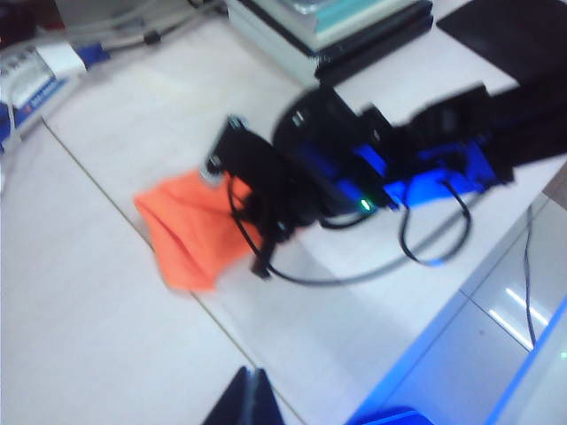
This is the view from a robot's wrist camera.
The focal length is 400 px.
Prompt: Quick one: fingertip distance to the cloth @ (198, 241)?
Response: 360 mm.

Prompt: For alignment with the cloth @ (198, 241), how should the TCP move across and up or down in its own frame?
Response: 96 mm to the left, then 162 mm down.

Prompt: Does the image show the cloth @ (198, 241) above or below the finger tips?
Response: Above.

